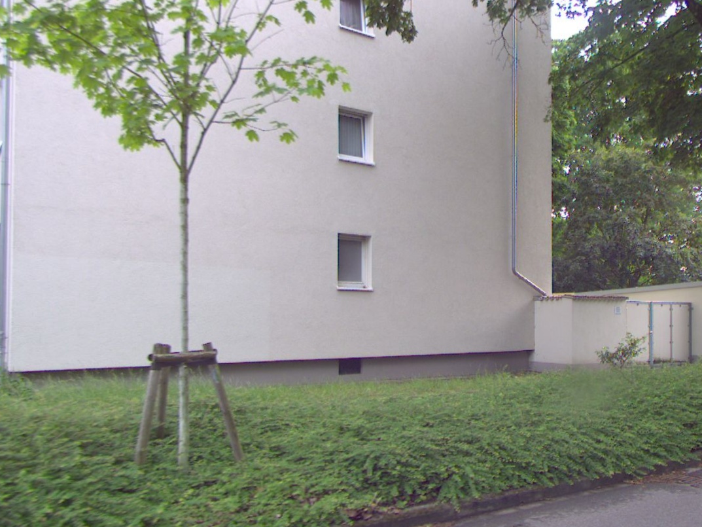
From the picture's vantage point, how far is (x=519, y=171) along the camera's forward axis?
56.2ft

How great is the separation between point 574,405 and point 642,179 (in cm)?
2448

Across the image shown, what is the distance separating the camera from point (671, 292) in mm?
19449

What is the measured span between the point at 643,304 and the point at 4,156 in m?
15.8

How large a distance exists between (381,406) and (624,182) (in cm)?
2914

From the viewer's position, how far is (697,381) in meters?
7.89

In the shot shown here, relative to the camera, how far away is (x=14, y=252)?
1091cm

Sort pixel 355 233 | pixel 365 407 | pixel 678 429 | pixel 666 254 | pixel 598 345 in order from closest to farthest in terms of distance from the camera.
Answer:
pixel 365 407 < pixel 678 429 < pixel 355 233 < pixel 598 345 < pixel 666 254

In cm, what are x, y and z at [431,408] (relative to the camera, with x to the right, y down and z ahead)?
(81, 138, 631)

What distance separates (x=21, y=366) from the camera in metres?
10.8

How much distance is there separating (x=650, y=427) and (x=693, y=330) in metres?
14.1

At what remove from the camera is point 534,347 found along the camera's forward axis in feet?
55.6

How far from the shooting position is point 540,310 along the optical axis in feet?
55.3

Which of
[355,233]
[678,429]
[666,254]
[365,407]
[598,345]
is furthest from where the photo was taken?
[666,254]

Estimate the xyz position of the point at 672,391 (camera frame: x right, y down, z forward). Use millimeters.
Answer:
(3967, 1513, 7522)

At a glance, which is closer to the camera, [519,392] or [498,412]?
[498,412]

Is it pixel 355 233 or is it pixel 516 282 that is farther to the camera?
pixel 516 282

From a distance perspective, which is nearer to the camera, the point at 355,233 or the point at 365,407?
the point at 365,407

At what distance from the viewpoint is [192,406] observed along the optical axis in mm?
6311

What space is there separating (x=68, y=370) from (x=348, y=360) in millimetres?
5609

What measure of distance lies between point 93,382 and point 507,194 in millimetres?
10964

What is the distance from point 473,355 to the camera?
1626 cm

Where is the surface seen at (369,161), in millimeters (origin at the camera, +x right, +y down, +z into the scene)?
(462, -2186, 14617)
